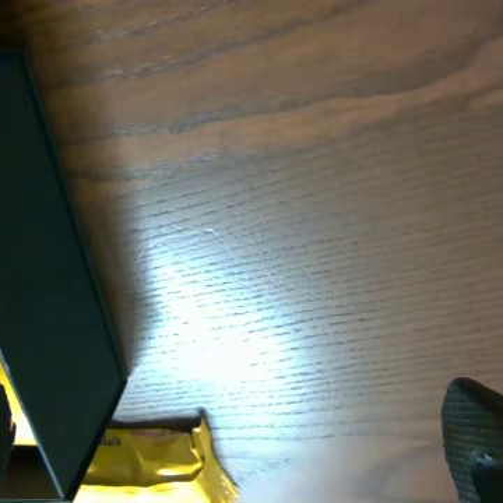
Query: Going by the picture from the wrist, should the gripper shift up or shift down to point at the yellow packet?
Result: To aim directly at the yellow packet, the end effector must shift, in its own camera frame, down.
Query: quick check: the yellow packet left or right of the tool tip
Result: With the gripper as reference, the yellow packet sits to the left.
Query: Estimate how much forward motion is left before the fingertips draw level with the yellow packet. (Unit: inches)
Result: In the pointing direction, the distance still to close between the jaws and the yellow packet is 4.3 inches.
